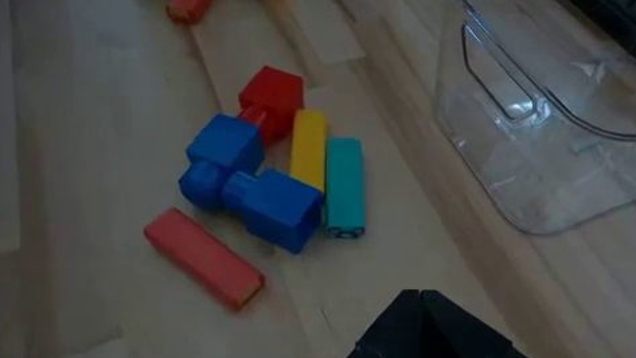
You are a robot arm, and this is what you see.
Query: In this picture, how far from the camera is the yellow brick at (x=312, y=124)?
[A] 9 centimeters
[B] 31 centimeters
[C] 17 centimeters
Result: B
Query: What is the Euclidean distance between the yellow brick at (x=312, y=124) and the green block at (x=344, y=158)?
[A] 2 centimeters
[B] 7 centimeters
[C] 1 centimeter
[D] 4 centimeters
Result: D
Query: For a 1.1 centimeters opening, is the long red block at (x=222, y=271) narrow enough?
[A] Yes
[B] No
Result: B
Query: Does the green block at (x=344, y=158) measure less than 5 centimeters from side to side?
[A] Yes
[B] No
Result: A
